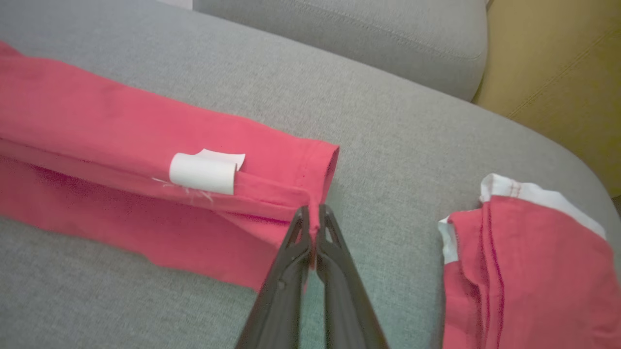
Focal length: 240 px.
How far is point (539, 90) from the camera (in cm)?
33.1
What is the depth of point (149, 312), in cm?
13.4
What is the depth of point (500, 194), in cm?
15.4
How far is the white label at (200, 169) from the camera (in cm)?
10.4
